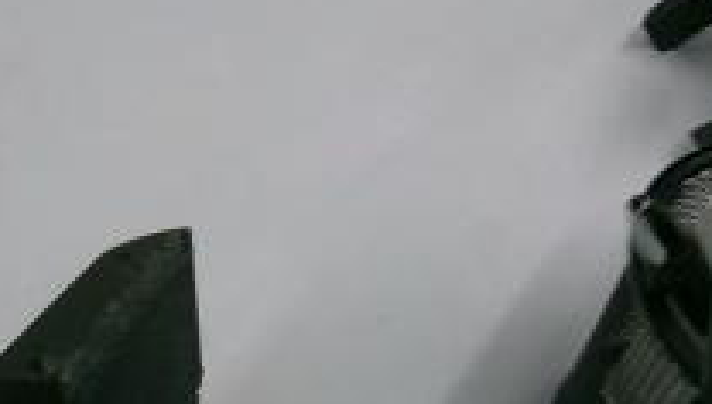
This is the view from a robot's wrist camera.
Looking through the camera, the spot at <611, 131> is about 33 centimetres away.
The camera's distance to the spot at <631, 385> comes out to 18 centimetres.
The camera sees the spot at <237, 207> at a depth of 30 centimetres.
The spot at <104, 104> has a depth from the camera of 33 centimetres.
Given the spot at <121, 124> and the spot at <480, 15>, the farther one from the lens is the spot at <480, 15>.
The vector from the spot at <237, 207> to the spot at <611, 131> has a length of 17 centimetres.
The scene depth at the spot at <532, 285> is 27 centimetres.
